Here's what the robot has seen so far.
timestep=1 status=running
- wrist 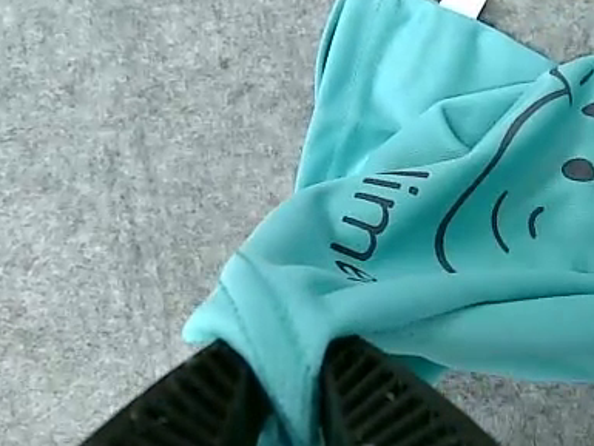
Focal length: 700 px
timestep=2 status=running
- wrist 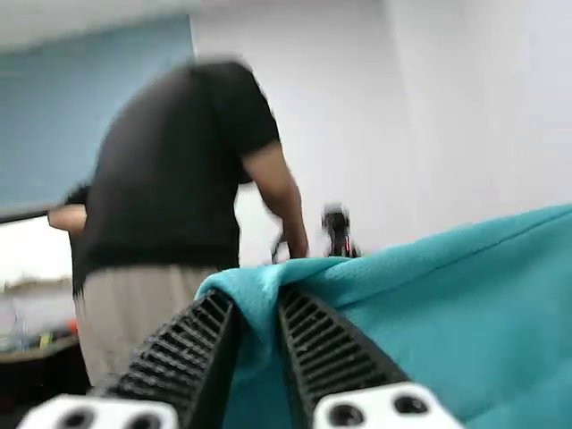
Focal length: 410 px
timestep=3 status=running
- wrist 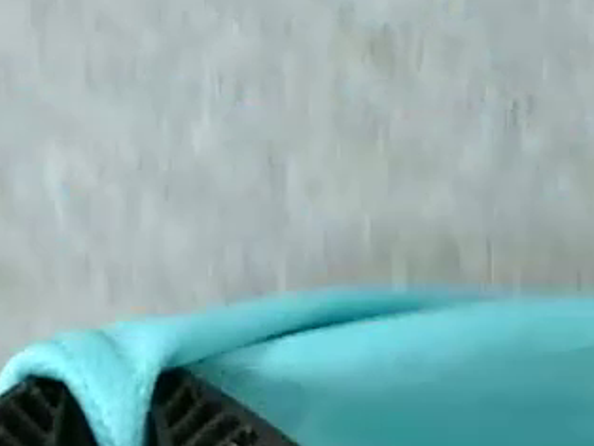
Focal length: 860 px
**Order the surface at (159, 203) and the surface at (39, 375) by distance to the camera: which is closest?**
the surface at (39, 375)

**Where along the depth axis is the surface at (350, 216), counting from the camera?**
0.244 m

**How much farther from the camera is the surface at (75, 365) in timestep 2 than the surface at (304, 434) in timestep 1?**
2.367 m

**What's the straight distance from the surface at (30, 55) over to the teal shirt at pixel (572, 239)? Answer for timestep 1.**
0.219 m

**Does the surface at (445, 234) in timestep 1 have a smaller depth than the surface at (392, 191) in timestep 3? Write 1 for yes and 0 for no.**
1

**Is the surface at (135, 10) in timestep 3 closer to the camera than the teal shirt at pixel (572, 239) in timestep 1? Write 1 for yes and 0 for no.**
0

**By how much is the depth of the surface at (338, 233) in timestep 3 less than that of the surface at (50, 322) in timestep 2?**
2.639 m

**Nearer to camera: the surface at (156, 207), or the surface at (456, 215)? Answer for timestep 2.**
the surface at (156, 207)

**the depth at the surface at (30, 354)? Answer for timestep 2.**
2.349 m

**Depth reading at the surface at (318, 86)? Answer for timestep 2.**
1.653 m

